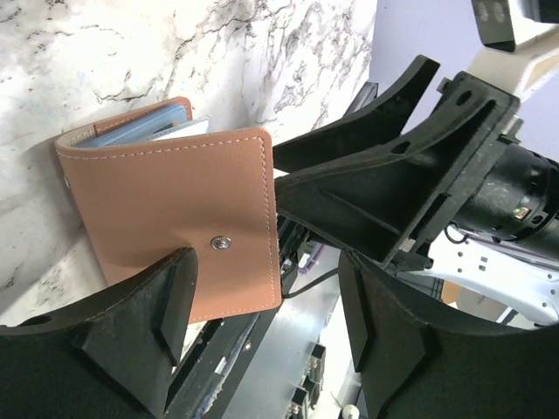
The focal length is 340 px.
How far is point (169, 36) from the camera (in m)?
0.164
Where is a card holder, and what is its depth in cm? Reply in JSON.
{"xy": [152, 198], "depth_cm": 12.9}
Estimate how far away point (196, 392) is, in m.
0.305
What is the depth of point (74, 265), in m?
0.151
